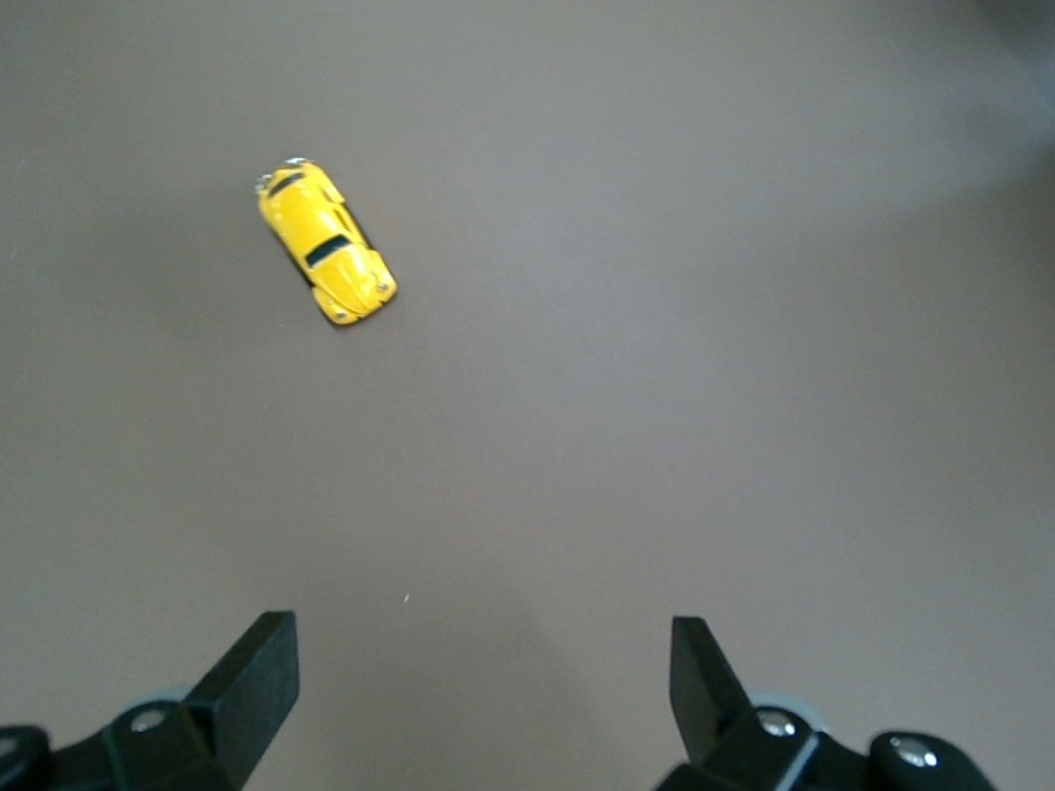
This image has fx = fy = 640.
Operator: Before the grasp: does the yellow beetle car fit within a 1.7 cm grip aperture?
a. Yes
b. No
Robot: b. No
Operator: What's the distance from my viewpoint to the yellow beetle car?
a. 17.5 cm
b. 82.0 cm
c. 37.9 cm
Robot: c. 37.9 cm
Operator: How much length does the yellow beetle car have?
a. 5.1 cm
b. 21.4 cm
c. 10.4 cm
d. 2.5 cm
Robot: c. 10.4 cm
